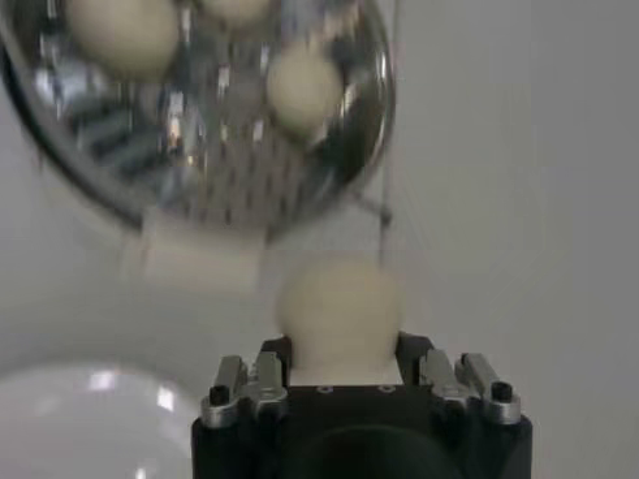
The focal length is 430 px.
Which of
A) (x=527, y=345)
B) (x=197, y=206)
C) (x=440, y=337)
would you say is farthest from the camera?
(x=440, y=337)

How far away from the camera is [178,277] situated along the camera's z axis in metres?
0.288

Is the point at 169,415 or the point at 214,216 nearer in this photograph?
the point at 214,216

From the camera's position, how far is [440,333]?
1.757 ft

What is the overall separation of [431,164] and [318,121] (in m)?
0.270

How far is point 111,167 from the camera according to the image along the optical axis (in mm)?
318

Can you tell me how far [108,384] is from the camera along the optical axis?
40.4cm

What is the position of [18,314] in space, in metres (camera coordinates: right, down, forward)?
(-0.276, 0.069, 0.393)

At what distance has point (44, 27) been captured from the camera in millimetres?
304

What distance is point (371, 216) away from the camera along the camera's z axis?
0.639 meters

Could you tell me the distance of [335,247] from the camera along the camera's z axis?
594 mm

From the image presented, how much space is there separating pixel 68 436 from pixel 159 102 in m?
0.313

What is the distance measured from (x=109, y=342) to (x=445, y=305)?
1.261 feet

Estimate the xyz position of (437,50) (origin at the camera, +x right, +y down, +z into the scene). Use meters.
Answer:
(0.179, -0.285, 0.647)

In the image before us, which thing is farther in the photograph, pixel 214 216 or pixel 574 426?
pixel 574 426

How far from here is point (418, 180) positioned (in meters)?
0.628

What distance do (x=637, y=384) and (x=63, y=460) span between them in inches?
22.32

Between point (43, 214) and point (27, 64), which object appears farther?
point (43, 214)

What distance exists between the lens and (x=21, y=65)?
244 millimetres

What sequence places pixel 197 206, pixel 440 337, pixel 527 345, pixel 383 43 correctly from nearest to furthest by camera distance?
pixel 197 206 < pixel 383 43 < pixel 527 345 < pixel 440 337

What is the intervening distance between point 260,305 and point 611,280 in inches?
15.47

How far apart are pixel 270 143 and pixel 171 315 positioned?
0.216 m

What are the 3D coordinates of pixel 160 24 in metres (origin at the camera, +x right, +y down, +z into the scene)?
(-0.115, -0.156, 0.313)
